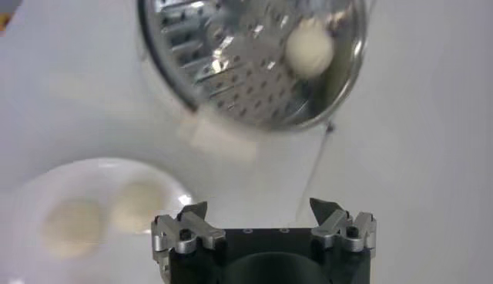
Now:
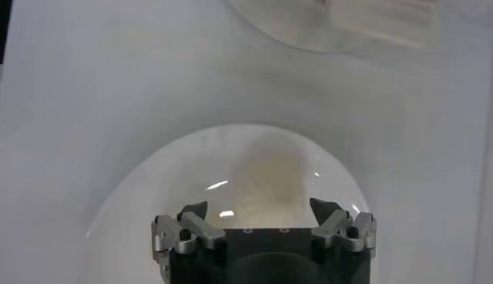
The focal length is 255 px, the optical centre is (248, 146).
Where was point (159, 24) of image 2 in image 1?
[90, 82]
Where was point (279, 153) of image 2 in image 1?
[144, 185]
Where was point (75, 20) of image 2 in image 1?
[28, 62]
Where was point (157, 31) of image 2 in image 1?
[86, 85]
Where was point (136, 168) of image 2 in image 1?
[37, 169]
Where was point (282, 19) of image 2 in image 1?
[175, 103]
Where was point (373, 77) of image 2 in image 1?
[226, 154]
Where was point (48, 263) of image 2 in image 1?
out of view
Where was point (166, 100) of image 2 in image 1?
[76, 130]
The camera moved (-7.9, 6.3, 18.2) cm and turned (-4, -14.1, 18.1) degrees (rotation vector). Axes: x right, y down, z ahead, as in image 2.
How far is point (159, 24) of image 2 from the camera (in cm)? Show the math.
In image 1: (90, 82)
Lens distortion: small
Without the rotation = (90, 82) rotated by (4, 14.1, -18.1) degrees = (152, 110)
Disparity in y = 110 − 24 = 86 px
Pixels from centre = 110 − 146 = -36 px
Depth = (focal length × move down − pixels from centre × move ahead) ÷ disparity = (255 × 6.3 − (-36) × 18.2) ÷ 86 = (1606.5 − (-655.2)) ÷ 86 = 2261.7 ÷ 86 = 26.3 cm
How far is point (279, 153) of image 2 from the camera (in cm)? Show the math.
In image 1: (144, 185)
Lens distortion: small
Without the rotation = (144, 185) rotated by (4, 14.1, -18.1) degrees = (225, 184)
Disparity in x = 225 − 279 = -54 px
Pixels from centre = 225 − 248 = -23 px
Depth = (focal length × move right − pixels from centre × move ahead) ÷ disparity = (255 × (-7.9) − (-23) × 18.2) ÷ (-54) = (-2014.5 − (-418.6)) ÷ (-54) = -1595.9 ÷ (-54) = 29.6 cm
